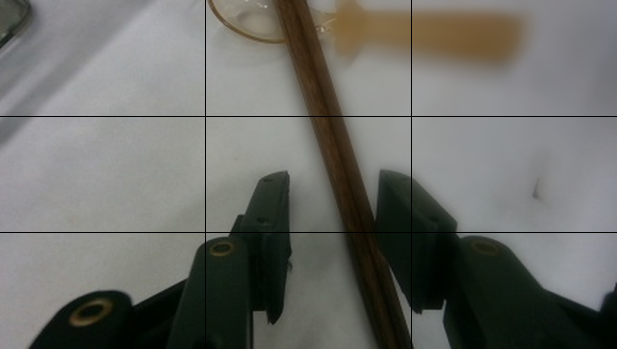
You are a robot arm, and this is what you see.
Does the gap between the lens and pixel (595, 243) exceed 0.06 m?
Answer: Yep
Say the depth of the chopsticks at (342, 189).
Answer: 0.117 m
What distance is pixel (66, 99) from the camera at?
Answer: 0.116 m
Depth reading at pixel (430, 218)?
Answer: 0.071 m
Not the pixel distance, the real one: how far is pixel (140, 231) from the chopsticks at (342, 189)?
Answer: 0.073 m
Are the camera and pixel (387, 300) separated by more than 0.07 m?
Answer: Yep
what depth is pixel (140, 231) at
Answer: 0.110 m
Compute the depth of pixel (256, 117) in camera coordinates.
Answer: 0.124 m
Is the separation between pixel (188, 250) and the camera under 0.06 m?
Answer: Nope
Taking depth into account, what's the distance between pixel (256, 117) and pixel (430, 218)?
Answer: 0.078 m
